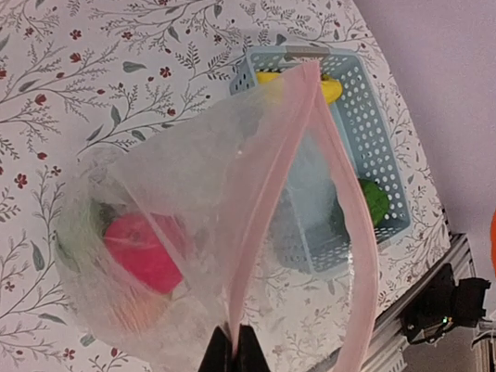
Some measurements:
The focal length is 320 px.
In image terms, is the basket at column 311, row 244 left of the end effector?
No.

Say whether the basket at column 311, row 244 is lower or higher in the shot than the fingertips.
Higher.

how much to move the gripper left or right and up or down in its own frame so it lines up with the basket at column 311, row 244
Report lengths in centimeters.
Right by 10.9 cm, down by 18.3 cm.

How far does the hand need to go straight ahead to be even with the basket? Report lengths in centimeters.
Approx. 28.7 cm.

